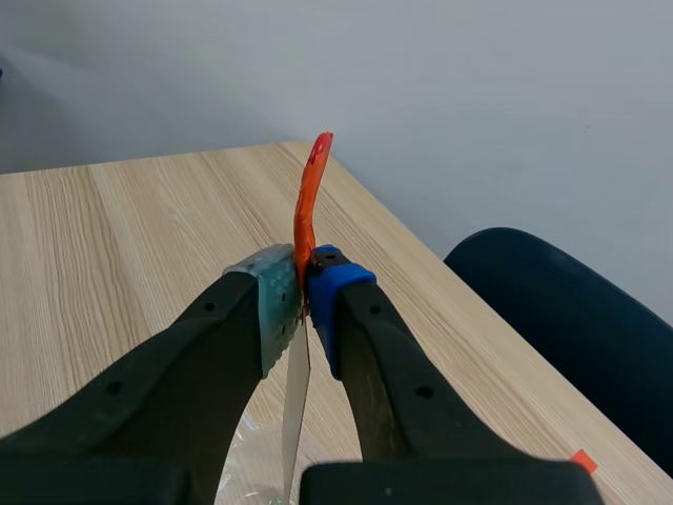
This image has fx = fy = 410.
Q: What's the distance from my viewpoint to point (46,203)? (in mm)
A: 534 millimetres
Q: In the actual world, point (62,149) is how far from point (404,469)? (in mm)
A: 988 millimetres
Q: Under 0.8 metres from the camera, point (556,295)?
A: yes
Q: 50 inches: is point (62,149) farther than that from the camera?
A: no
